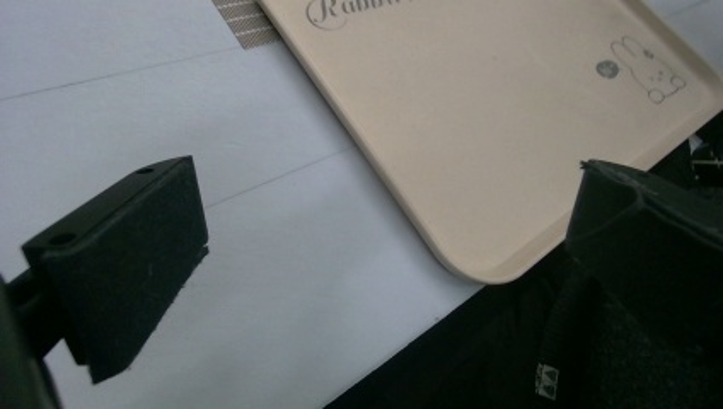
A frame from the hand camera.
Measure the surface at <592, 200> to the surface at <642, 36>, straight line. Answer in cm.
40.3cm
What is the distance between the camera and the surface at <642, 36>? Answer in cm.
36.5cm
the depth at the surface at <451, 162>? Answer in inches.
9.0in
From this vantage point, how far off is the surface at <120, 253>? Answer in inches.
2.4in
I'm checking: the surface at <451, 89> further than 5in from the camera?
yes
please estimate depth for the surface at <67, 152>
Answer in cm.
17.1cm
